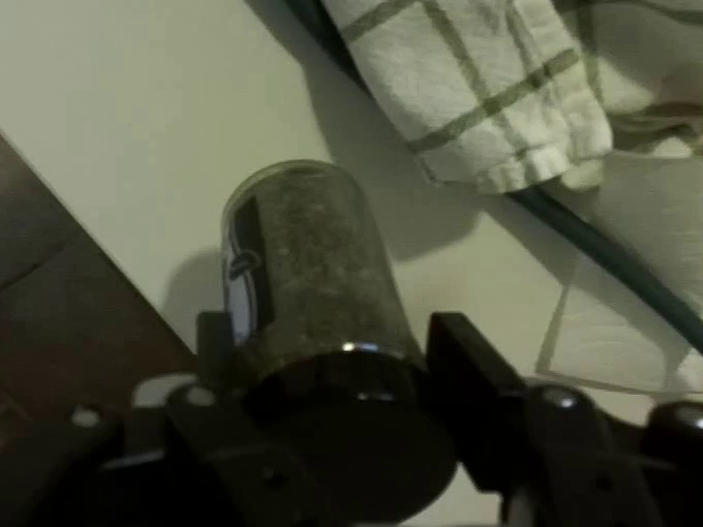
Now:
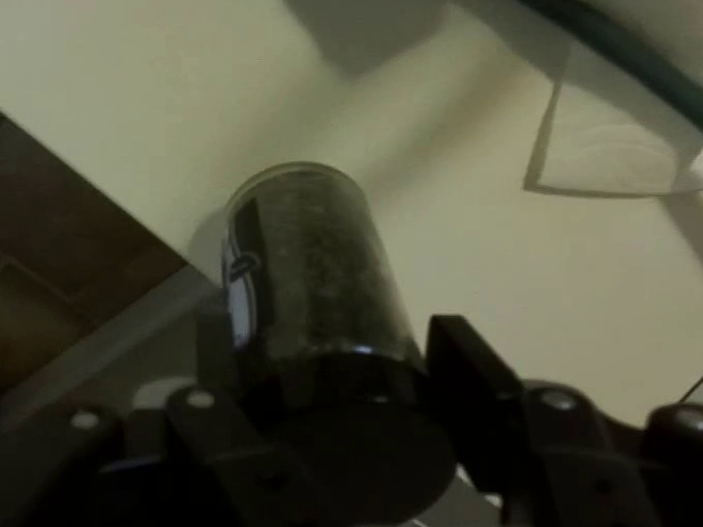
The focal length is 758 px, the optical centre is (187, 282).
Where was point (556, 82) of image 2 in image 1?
[565, 285]
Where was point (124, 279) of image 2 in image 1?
hidden
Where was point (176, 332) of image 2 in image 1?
hidden
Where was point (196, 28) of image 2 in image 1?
hidden
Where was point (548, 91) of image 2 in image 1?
[558, 292]
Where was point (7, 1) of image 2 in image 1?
[129, 166]
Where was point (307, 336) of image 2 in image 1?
moved
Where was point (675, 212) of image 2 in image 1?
hidden
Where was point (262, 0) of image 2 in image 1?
hidden
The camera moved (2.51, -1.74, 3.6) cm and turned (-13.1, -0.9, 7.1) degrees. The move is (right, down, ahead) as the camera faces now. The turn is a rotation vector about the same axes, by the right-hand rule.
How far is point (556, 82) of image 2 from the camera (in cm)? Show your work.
Match in image 1: (565, 285)
Lens distortion: small
Without the rotation = (565, 285) rotated by (13.1, 0.9, -7.1) degrees = (579, 58)
Disparity in y = 58 - 82 = -24 px
Pixels from centre = 58 - 282 = -224 px
Depth = (focal length × move down - pixels from centre × move ahead) / disparity = (758 × (-1.74) - (-224) × 3.6) / (-24) = (-1318.92 - (-806.4)) / (-24) = -512.52 / (-24) = 21.4 cm
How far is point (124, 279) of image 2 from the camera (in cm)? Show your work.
Match in image 1: hidden, so can't triangulate
Depth by eye ≈ 122.7 cm
